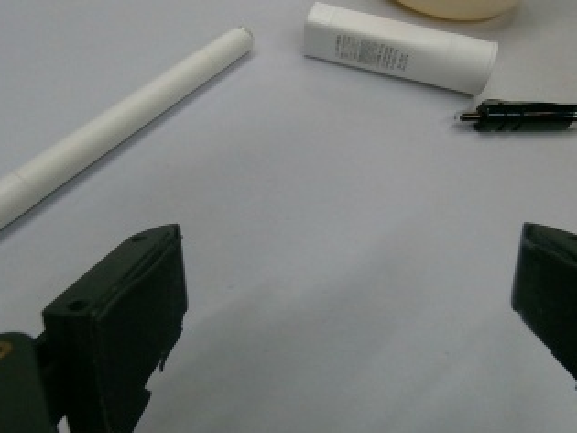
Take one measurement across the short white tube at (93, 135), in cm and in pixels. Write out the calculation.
True span ≈ 1.2 cm
Endpoints: (86, 125), (105, 152)
Span in pixels = √((105 − 86)² + (152 − 125)²) = 33 px
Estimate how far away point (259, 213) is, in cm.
15.0
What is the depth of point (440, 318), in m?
0.134
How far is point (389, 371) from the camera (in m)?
0.123
